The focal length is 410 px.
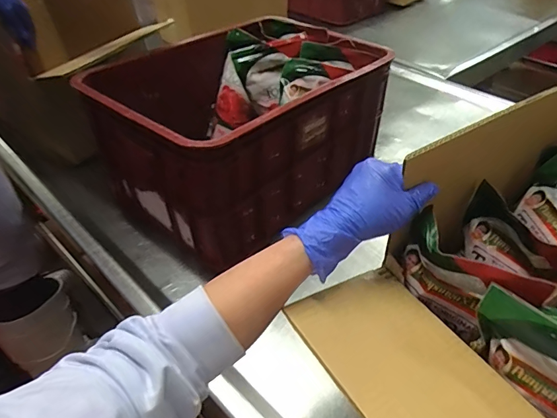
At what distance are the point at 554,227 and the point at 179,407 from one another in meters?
0.473

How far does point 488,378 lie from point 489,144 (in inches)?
9.52

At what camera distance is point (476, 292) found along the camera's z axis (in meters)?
0.381

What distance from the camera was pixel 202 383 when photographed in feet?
1.079

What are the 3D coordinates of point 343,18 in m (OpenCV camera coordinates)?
(0.285, -0.817, 1.738)

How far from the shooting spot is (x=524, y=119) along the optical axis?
0.445 m

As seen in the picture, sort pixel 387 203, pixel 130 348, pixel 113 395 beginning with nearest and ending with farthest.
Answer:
pixel 113 395
pixel 130 348
pixel 387 203

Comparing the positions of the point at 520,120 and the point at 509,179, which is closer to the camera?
the point at 520,120

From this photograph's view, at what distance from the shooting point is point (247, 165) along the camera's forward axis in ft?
1.992

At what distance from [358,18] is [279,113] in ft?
4.434

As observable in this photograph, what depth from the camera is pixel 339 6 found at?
168.5 cm

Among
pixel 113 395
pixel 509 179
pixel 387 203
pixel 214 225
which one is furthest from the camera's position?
pixel 214 225

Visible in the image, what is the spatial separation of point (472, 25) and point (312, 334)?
1.849m

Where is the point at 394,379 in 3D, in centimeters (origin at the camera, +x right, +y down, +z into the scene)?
(9.3, 13.6, 31.8)

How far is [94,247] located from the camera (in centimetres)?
71.9

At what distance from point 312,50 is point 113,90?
0.397 metres

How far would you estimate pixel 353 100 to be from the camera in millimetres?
748

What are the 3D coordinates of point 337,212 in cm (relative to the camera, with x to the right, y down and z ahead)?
(5.6, 0.3, 37.1)

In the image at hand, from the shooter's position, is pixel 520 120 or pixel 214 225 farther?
pixel 214 225

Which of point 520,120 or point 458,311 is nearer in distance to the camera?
point 458,311

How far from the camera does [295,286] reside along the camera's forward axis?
364 mm

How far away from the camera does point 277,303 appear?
14.29 inches

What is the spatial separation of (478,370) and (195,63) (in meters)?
0.758
